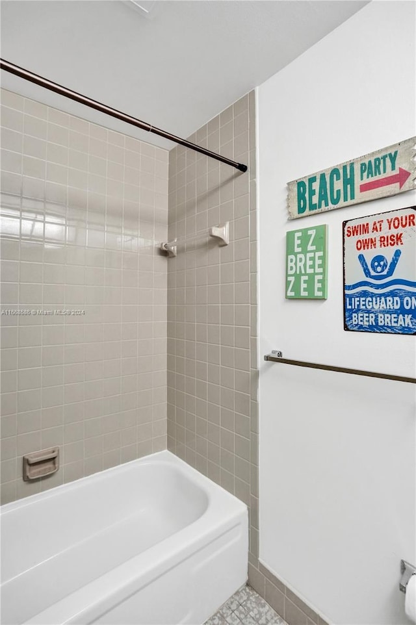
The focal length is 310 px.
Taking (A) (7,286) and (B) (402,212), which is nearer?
(B) (402,212)

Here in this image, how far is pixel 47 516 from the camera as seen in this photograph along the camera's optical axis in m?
1.52

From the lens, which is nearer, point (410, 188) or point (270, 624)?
point (410, 188)

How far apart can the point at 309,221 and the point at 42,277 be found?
4.31 ft

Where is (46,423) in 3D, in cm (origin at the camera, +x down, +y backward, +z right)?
(58, -159, -84)

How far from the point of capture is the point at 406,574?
94cm

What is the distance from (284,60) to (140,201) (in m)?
1.05

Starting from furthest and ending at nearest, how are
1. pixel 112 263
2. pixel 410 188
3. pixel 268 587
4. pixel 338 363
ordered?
1. pixel 112 263
2. pixel 268 587
3. pixel 338 363
4. pixel 410 188

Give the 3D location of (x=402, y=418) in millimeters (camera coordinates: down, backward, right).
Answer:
(334, -963, 611)

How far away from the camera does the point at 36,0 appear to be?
3.39 ft

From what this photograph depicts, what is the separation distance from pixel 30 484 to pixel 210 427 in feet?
3.11

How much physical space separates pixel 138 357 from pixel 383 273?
142cm

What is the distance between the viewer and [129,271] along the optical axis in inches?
74.0

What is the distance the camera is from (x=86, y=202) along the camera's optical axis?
1.71 metres

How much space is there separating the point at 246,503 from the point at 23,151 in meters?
2.04

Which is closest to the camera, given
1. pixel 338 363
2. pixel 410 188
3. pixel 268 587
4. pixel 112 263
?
pixel 410 188

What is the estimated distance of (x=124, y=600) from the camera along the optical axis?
104cm

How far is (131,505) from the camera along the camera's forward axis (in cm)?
179

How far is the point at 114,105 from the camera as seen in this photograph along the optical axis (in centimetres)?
159

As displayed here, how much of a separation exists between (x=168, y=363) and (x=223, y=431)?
2.02 ft

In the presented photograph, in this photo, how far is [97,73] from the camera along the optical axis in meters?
1.36

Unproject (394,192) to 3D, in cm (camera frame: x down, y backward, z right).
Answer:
(-38, -98, 59)

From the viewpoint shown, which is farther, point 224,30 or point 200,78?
point 200,78
